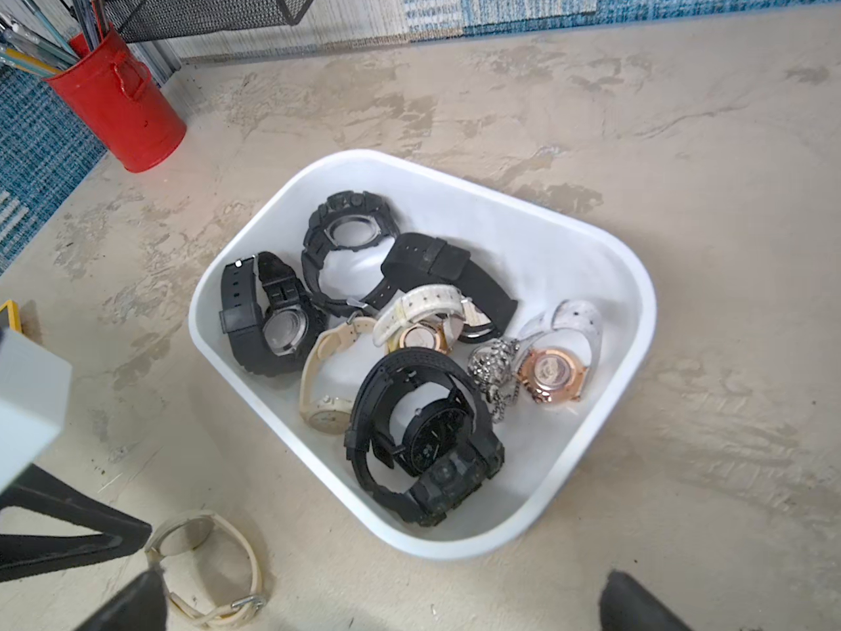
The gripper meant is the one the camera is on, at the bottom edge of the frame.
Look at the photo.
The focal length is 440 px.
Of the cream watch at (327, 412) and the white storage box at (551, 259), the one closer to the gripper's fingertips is the cream watch.
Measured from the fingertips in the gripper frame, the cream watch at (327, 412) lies 35 mm to the left, 59 mm down and 157 mm forward.
